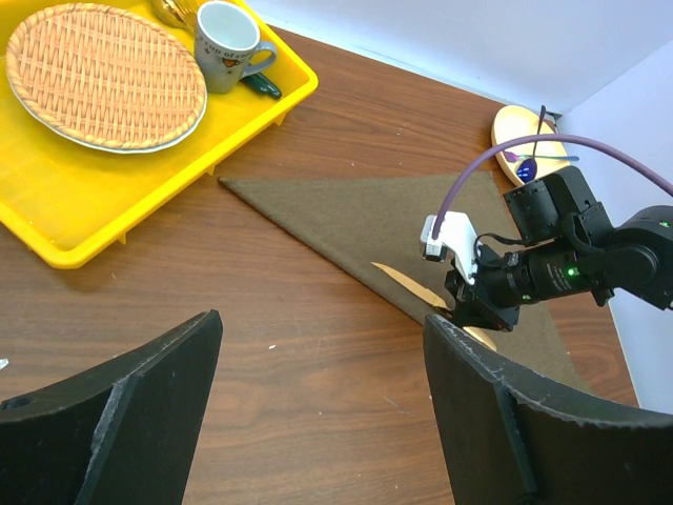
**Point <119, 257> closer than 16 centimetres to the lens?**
No

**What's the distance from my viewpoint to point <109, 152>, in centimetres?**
43.1 centimetres

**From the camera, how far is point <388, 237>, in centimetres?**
56.6 centimetres

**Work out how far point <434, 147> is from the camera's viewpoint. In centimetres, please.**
67.3 centimetres

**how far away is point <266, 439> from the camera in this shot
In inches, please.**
16.1 inches

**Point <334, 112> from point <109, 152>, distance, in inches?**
12.1 inches

